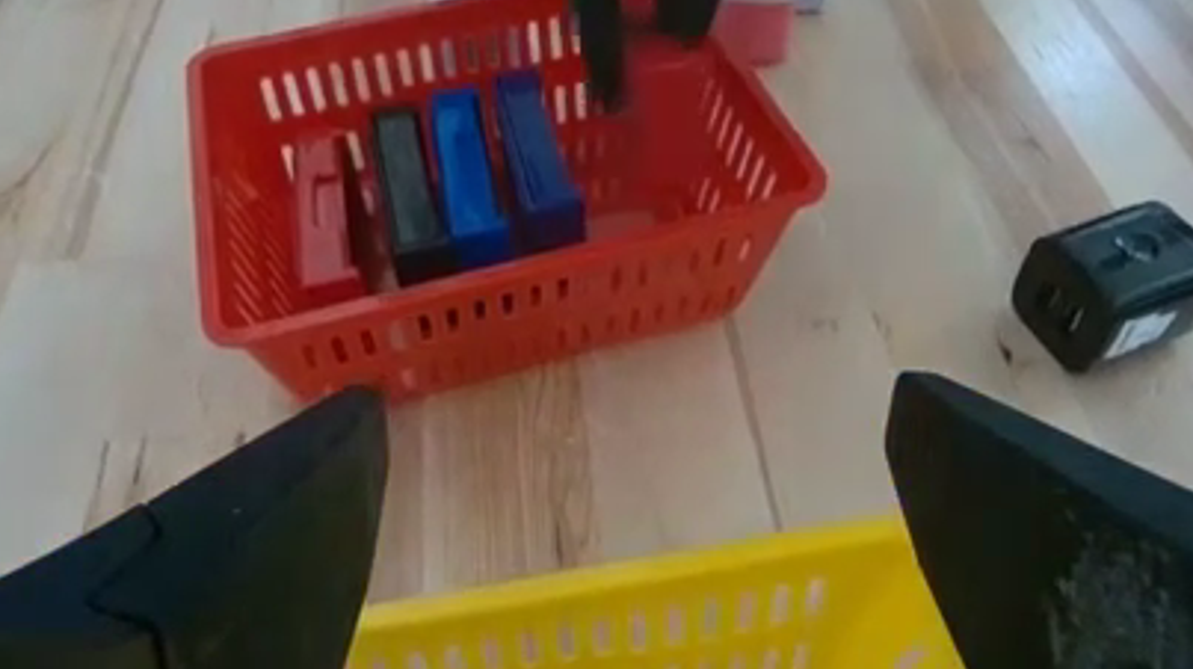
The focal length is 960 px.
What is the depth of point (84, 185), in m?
0.329
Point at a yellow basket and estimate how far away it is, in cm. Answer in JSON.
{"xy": [756, 652], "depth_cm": 19.4}
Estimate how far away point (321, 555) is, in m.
0.083
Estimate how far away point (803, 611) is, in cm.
18.6
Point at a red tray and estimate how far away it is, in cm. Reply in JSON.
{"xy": [697, 173], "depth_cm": 29.8}
